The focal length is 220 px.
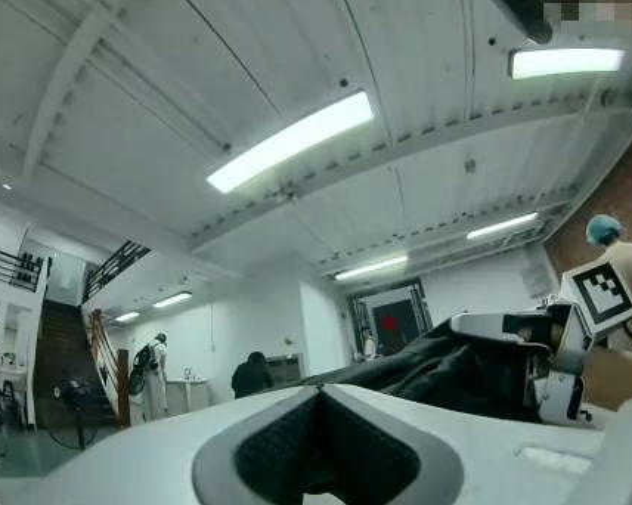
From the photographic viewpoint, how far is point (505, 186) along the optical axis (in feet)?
8.997

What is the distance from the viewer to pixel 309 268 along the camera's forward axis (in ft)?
13.778

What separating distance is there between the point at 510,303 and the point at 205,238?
659.2 cm

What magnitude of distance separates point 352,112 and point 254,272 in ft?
11.042

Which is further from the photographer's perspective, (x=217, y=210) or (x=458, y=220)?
(x=458, y=220)

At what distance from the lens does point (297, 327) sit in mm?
3363

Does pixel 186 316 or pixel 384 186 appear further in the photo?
pixel 186 316

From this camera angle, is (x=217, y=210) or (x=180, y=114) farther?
(x=217, y=210)

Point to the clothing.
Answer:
(442,366)

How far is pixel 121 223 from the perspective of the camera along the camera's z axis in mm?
2205

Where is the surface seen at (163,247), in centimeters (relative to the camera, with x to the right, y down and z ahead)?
(-201.7, -9.6, 266.8)

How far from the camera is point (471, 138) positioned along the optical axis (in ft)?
5.904

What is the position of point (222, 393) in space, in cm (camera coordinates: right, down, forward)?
(-171.4, 251.0, 343.7)

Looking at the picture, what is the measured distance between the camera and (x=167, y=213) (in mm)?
2510

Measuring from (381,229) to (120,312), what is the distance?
637.1 centimetres

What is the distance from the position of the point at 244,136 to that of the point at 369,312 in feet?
18.383

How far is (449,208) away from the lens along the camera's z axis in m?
3.211

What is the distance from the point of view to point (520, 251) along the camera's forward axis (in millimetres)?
4604
